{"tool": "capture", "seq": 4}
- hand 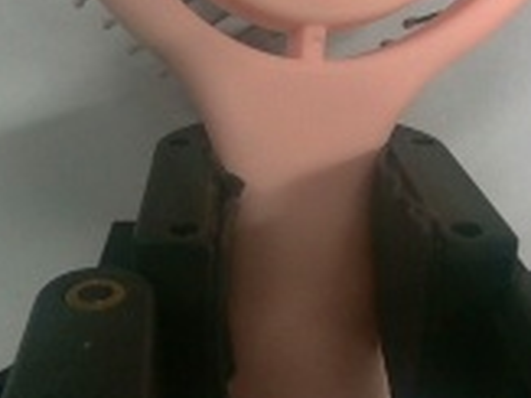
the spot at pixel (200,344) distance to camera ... 7.4 cm.
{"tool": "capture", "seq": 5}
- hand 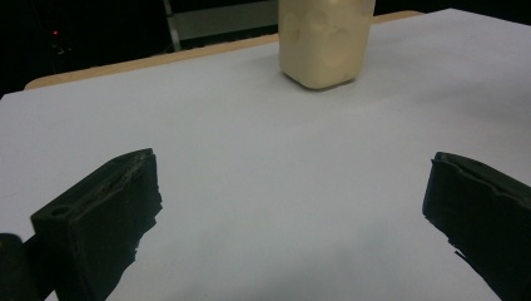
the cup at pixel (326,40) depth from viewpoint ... 27.1 cm.
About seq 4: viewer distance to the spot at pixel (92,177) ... 12.1 cm.
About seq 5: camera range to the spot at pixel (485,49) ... 40.1 cm.
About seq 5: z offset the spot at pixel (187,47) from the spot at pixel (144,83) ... 130.0 cm.
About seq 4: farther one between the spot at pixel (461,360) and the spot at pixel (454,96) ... The spot at pixel (454,96).
